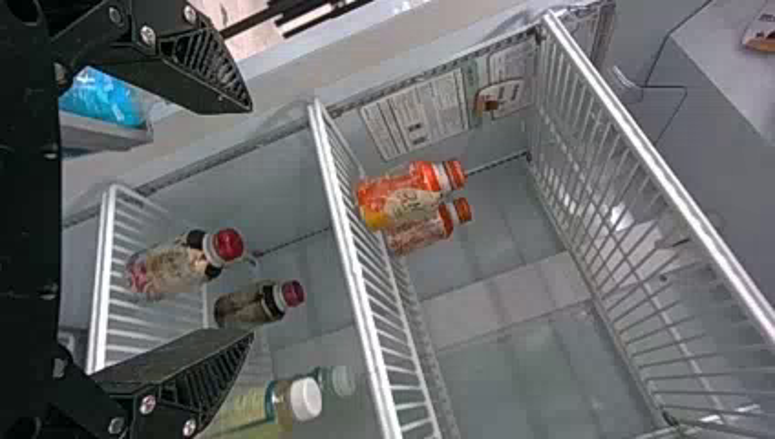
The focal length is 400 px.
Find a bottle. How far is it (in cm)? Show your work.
Pixel: (399, 196)
Opposite edges: (361, 211), (462, 173)
Apparent size = sqrt((462 - 361)**2 + (211 - 173)**2) = 108 px
True size ~ 12.5 cm
Depth = focal length * true size / apparent size = 400 * 12.5 / 108 = 46.3 cm
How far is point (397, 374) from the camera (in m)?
0.397
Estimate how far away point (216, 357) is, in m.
0.148
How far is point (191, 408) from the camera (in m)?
0.132
